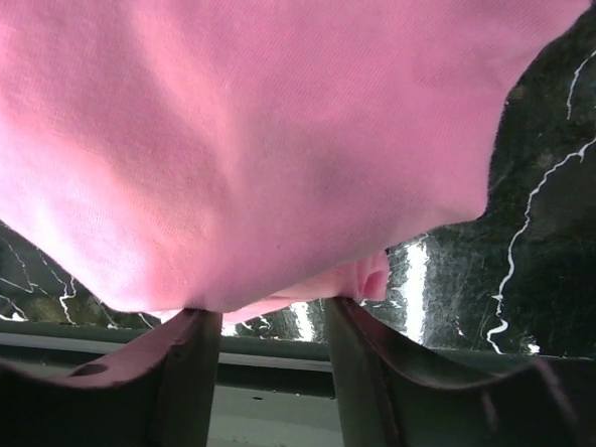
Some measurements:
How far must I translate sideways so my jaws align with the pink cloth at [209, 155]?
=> Left: 15 mm
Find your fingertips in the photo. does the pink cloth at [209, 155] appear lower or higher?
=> Higher
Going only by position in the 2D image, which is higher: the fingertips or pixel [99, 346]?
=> The fingertips
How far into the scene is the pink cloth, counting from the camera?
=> 100 mm
